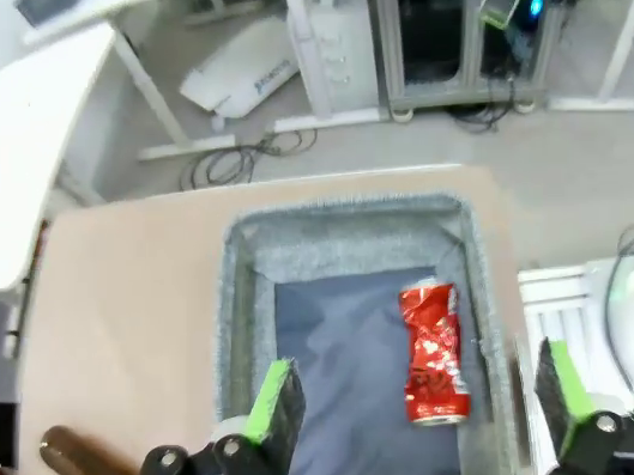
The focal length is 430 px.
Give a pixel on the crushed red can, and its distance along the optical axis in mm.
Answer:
[435,353], 343 mm

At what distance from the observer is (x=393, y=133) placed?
153.5cm

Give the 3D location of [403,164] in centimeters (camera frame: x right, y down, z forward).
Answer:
(29.6, -25.3, 146.6)

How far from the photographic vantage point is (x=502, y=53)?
1.395 metres

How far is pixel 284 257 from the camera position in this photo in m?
0.427

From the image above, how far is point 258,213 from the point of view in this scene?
1.258 ft

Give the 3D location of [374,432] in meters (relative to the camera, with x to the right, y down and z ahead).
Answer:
(0.050, 0.173, 0.356)

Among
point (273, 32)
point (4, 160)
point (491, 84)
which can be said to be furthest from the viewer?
point (273, 32)

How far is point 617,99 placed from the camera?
55.99 inches

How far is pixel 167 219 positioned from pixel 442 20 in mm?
1311

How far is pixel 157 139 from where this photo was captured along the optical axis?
176.9 centimetres

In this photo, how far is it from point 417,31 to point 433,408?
1.392 meters

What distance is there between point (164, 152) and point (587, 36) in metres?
1.998

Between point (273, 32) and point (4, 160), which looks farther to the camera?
point (273, 32)

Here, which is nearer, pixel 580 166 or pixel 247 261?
pixel 247 261

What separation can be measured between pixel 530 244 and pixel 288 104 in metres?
1.065

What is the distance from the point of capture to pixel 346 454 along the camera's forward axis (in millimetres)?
351

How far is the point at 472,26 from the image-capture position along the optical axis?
117.5cm
